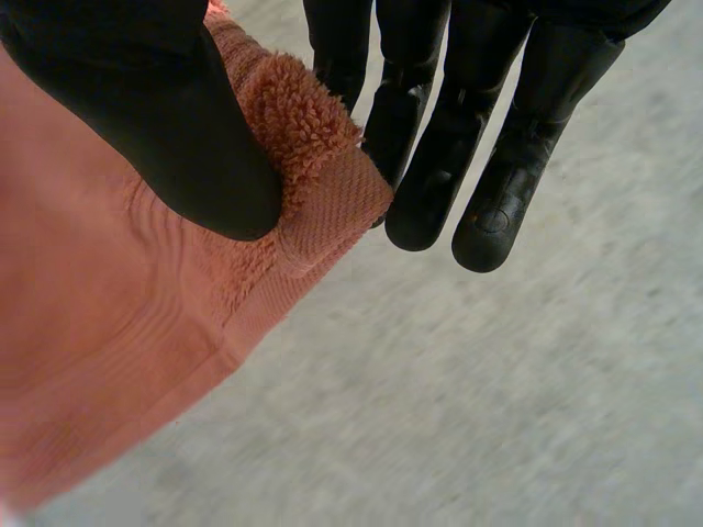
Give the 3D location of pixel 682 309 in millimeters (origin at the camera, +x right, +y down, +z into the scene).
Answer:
(515, 76, 659)

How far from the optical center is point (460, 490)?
59.0 cm

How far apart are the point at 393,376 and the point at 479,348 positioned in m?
0.129

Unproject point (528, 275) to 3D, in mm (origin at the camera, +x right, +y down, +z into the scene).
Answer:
(266, 22, 633)

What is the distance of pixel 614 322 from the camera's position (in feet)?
2.108

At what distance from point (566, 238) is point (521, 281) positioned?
9.9 cm

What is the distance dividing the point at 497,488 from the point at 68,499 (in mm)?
554

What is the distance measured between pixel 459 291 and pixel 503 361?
11.8 cm

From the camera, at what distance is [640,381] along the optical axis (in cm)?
63.9

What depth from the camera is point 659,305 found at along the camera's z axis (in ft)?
2.146

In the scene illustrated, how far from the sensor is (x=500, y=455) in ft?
1.975

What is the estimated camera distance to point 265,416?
0.566m

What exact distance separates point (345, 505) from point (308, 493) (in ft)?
0.172

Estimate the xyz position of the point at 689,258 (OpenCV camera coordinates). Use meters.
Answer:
(0.533, -0.002, 0.668)

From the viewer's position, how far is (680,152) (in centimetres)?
68.1

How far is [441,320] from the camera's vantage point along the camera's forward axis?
610 mm

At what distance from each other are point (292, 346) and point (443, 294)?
0.222 meters

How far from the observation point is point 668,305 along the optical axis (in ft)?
2.152
